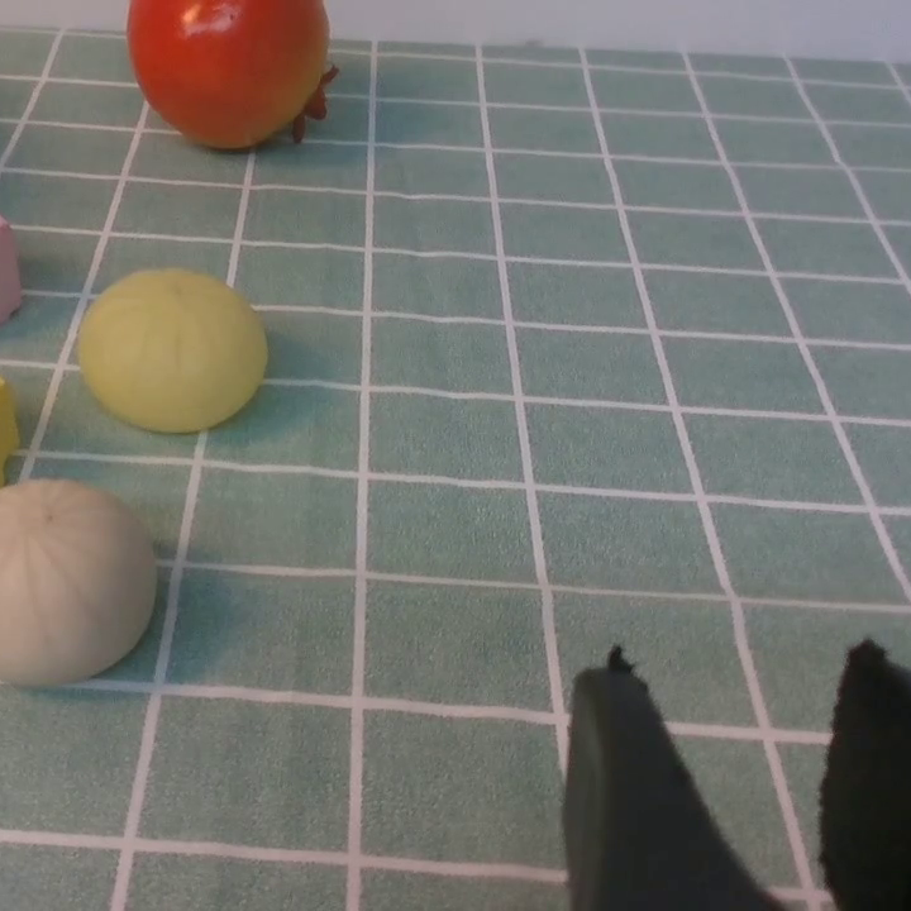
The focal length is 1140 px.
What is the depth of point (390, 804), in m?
0.258
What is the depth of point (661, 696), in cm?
27.9
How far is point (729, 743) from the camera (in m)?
0.269
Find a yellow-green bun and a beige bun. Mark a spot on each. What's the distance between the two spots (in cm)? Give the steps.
Yellow-green bun: at (171, 351), depth ≈ 32.5 cm
Beige bun: at (44, 582), depth ≈ 25.7 cm
Offset across the image ≈ 6.3 cm
Depth offset = 32.5 - 25.7 = 6.8 cm
Distance = √(offset across the image² + depth offset²) = √(6.3² + 6.8²) = 9.3 cm
